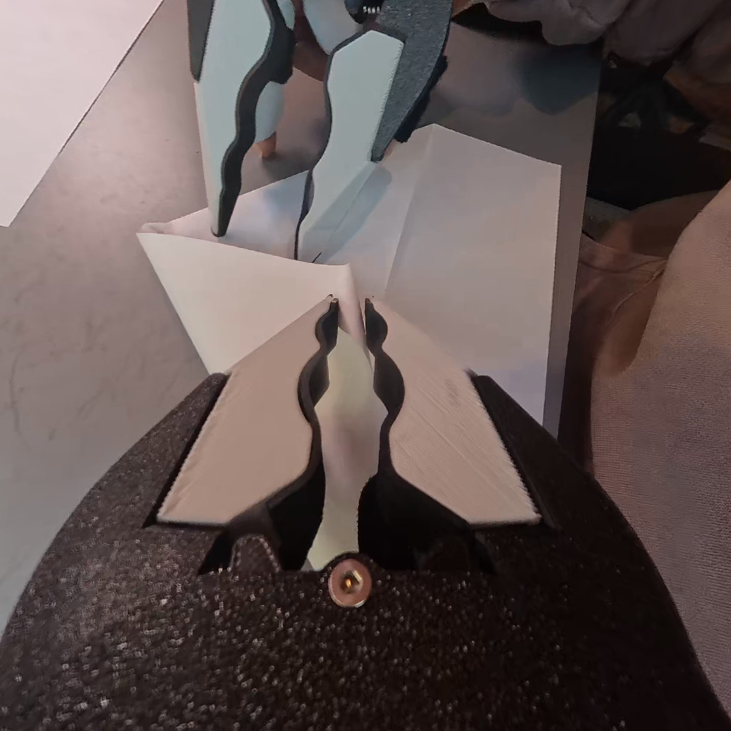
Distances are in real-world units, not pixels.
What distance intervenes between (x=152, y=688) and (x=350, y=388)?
0.459ft

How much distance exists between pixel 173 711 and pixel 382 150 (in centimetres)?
16.5

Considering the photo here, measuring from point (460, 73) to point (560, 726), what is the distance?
32.3 cm

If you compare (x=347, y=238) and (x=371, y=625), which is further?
(x=347, y=238)

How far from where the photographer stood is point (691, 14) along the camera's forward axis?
0.732 ft

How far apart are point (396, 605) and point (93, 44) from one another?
32.5cm

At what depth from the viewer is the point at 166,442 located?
0.255 ft

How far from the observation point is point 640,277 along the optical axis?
24.2 centimetres

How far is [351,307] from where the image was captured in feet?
0.512

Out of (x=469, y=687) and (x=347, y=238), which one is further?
(x=347, y=238)

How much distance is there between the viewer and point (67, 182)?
0.617 ft

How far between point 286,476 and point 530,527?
4.3cm

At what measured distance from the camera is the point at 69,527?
0.210 feet

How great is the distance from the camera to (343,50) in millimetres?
134

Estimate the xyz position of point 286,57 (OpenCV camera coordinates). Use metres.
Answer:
(-0.036, -0.141, 0.163)

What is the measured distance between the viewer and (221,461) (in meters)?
0.074

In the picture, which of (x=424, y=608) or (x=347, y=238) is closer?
(x=424, y=608)

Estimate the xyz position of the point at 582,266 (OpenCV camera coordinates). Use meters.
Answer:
(0.154, -0.072, 0.269)

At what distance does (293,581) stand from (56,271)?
19.8 centimetres

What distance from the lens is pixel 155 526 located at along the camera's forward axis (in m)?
0.064

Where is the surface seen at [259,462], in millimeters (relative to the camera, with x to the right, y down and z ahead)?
(-21, 19, 75)
